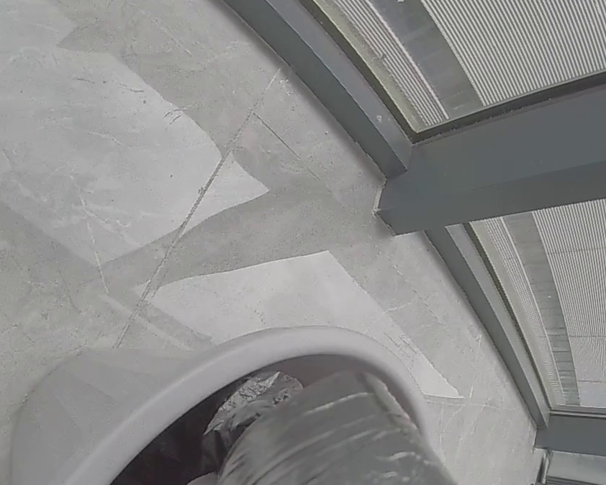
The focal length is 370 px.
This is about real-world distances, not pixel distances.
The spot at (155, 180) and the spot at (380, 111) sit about 411 millimeters from each other.
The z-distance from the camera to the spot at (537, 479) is 1489 millimeters.
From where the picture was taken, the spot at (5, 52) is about 251 millimeters away.
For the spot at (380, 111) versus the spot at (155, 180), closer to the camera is the spot at (155, 180).
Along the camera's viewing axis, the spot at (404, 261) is 685 millimeters out.
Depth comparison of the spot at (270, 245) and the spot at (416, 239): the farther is the spot at (416, 239).
